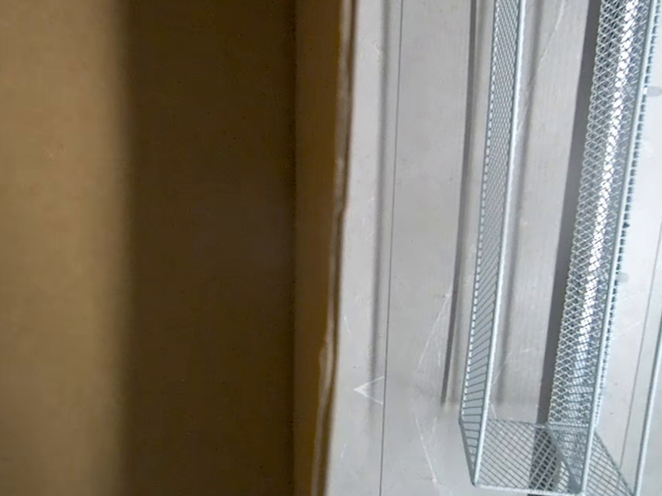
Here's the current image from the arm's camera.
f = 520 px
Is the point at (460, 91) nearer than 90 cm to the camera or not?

Yes.

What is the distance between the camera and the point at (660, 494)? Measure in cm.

57.2 cm.

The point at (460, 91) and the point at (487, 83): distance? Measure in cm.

2.5 cm.

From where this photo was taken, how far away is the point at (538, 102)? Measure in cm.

48.3 cm.

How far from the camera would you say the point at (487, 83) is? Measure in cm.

47.8 cm.

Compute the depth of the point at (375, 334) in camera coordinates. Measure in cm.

53.3 cm.

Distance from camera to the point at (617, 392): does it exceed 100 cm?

No.

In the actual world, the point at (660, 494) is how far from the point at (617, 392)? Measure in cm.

13.3 cm.

